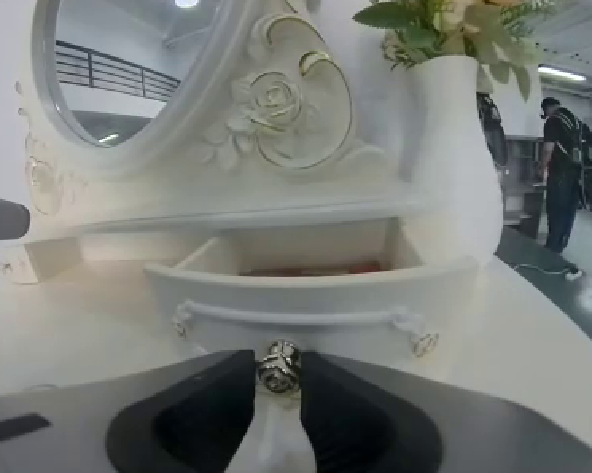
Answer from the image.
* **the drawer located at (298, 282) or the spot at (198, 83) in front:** The drawer located at (298, 282)
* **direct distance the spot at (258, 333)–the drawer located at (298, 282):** 0.03 m
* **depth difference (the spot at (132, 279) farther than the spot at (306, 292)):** 0.19 m
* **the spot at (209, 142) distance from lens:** 0.28 m
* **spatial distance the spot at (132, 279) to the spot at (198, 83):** 0.27 m
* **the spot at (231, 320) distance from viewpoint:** 0.12 m
